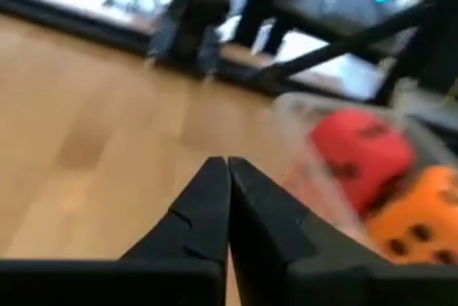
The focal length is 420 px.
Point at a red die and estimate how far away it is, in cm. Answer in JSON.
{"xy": [364, 150], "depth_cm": 38.6}
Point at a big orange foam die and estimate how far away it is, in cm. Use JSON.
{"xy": [440, 225], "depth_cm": 34.7}
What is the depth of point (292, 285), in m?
0.058
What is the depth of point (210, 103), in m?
0.733
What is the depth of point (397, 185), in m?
0.406
